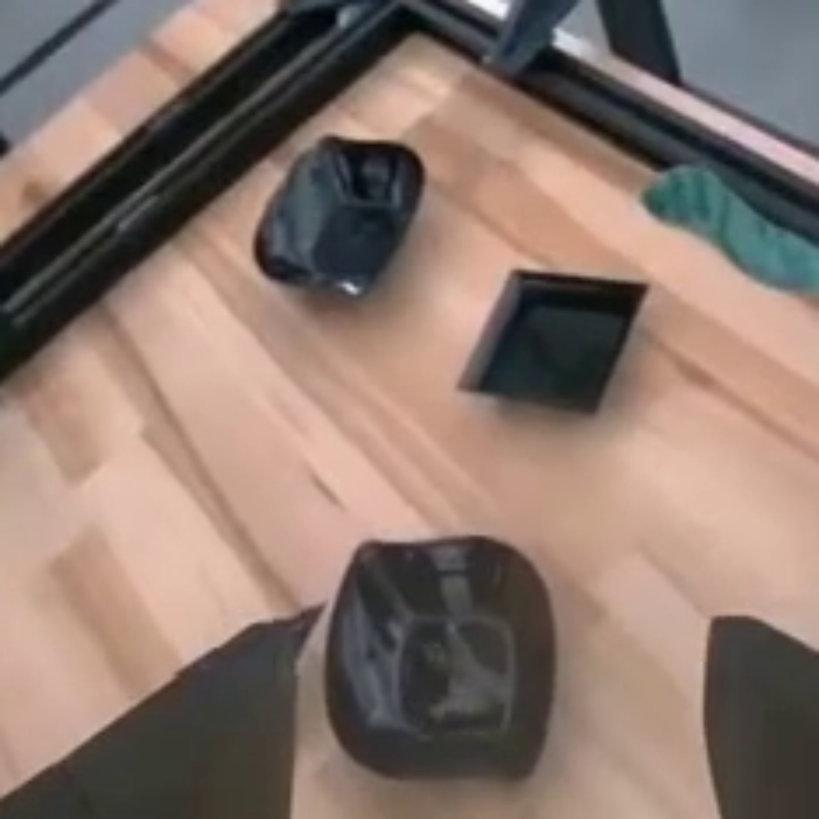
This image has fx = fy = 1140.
Would you mind estimating how wide the small square plate is?
1. 36 millimetres
2. 56 millimetres
2
